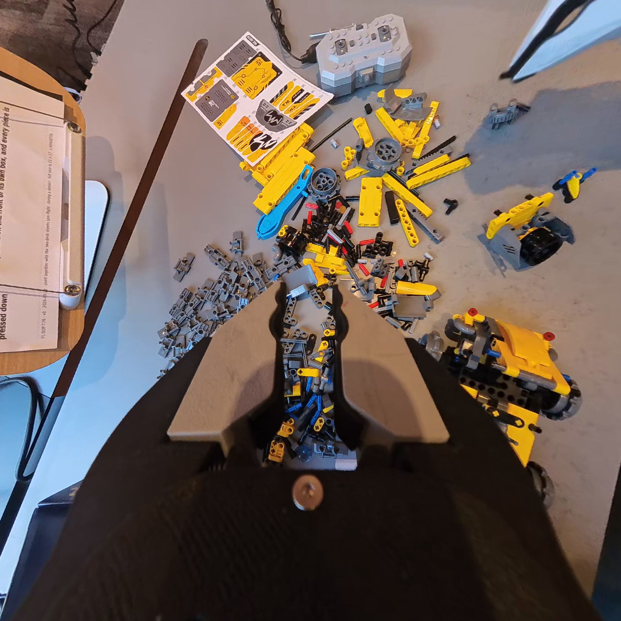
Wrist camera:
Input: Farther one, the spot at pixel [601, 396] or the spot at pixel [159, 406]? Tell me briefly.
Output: Probably the spot at pixel [601, 396].
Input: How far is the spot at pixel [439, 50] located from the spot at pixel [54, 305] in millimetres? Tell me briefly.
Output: Straight line: 515 millimeters.
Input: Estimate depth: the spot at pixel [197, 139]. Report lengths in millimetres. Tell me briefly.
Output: 356 millimeters, roughly.
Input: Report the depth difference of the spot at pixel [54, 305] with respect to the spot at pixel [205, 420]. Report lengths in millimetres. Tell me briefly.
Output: About 191 millimeters further away.
